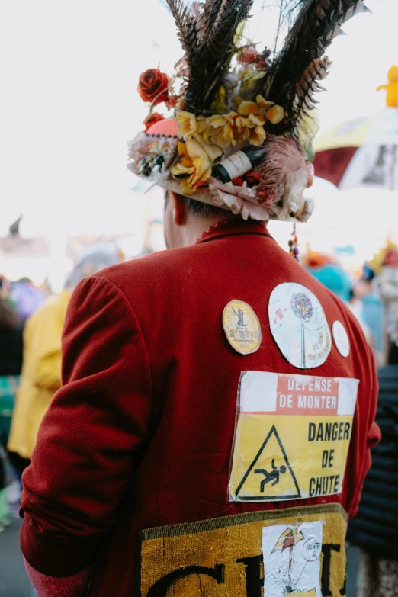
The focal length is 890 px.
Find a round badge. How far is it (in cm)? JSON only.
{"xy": [299, 325], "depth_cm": 125.5}
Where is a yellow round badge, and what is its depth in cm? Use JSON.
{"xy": [242, 327], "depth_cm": 119.6}
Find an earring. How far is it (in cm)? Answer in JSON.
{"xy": [293, 244], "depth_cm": 145.8}
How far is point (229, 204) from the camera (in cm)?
126.6
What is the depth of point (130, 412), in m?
1.135
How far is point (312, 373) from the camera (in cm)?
125.3
